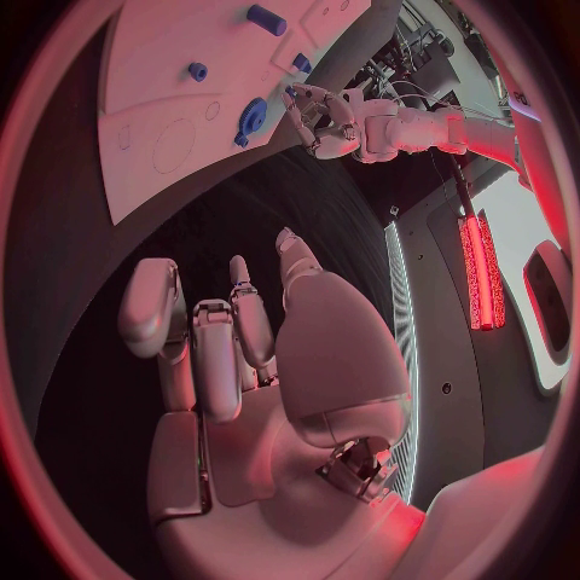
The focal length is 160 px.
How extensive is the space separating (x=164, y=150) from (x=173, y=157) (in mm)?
22

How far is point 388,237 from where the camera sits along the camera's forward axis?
260.5 cm

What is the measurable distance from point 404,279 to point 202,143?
2622 mm

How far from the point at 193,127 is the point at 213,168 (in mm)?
149

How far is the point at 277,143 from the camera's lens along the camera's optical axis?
491mm

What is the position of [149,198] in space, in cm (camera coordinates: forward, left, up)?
(15.9, 18.2, 9.7)

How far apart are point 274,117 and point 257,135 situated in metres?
0.06

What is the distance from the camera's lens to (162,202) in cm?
20.7

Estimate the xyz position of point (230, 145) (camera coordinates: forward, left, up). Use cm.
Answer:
(24.8, 10.3, 21.4)

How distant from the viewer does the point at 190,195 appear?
270mm

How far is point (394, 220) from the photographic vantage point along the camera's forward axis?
2688 millimetres

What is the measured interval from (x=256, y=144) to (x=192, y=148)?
0.22 meters

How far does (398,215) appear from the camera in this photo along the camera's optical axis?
261.0 cm

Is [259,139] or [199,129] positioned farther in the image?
[259,139]

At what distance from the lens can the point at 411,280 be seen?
191.3 cm

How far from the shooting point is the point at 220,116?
170 millimetres

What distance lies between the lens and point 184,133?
0.14 m

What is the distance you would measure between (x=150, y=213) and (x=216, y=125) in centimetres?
14.8

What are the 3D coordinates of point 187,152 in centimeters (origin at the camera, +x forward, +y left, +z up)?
(17.2, 13.6, 15.2)
